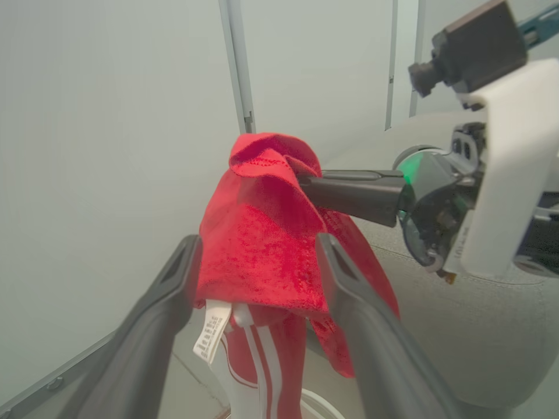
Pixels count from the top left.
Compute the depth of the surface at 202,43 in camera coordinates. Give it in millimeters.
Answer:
~698 millimeters
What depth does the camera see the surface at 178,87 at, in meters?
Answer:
~0.677 meters
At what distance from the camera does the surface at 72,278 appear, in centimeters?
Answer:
~59.7 centimeters
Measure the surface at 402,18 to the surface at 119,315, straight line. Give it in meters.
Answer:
~1.694 meters
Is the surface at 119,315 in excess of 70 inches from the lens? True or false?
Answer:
False
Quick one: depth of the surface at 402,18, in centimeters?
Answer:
~137.3 centimeters
